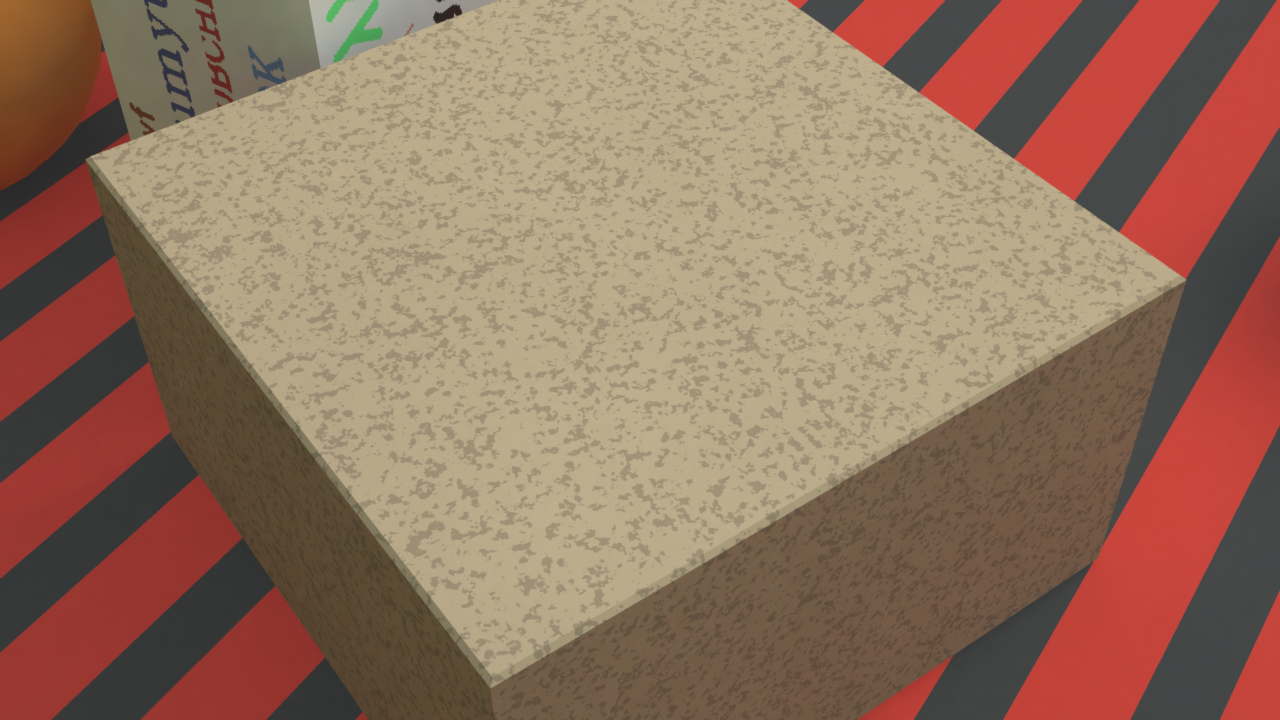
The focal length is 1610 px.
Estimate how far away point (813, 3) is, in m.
0.435
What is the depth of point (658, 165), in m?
0.271
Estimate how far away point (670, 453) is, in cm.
22.5
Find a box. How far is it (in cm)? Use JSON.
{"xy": [634, 361], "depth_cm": 23.8}
